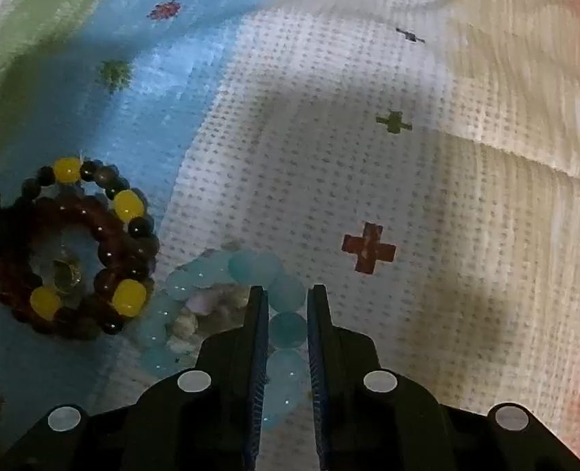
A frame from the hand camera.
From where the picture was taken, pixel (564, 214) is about 16.1 centimetres away.
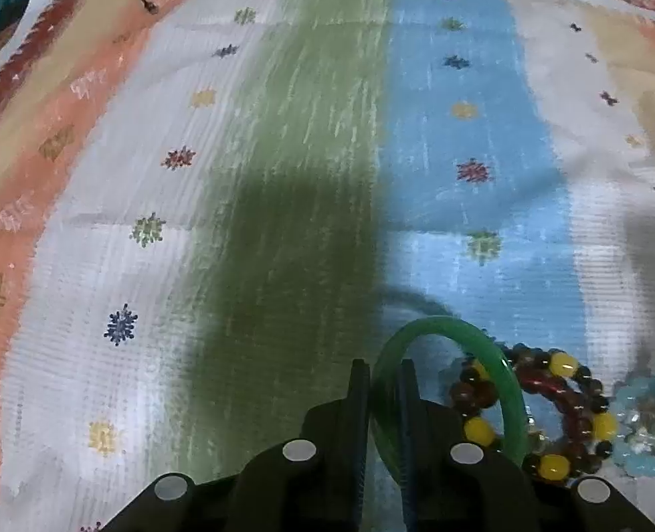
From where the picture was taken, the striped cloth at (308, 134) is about 25.7 centimetres away.
